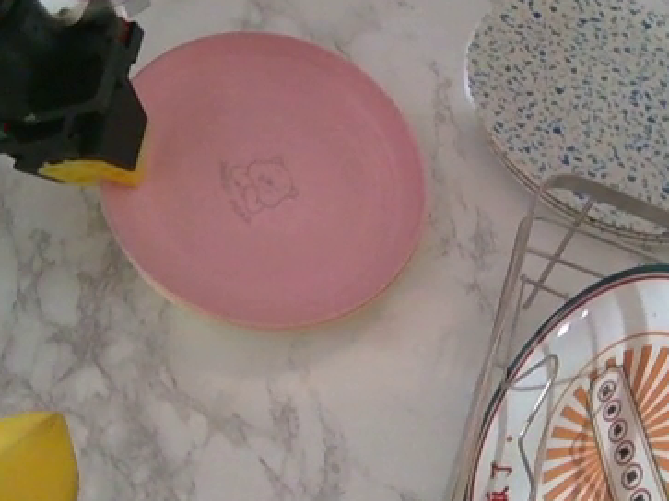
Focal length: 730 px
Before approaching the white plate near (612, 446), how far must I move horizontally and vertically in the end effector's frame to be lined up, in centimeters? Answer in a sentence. It's 10.6 cm to the right and 17.6 cm down in the gripper's frame.
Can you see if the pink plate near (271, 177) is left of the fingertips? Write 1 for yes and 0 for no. 1
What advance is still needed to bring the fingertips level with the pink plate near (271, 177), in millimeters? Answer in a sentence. Ignoring sideways offset, the pink plate near (271, 177) is ahead of the fingertips along the gripper's pointing direction by 358 mm.
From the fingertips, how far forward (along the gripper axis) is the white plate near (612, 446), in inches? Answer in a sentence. The white plate near (612, 446) lies ahead of the gripper tips, along the gripper axis, by 6.9 in.
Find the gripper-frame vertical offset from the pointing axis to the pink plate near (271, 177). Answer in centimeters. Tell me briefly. You'd move 12.7 cm down.
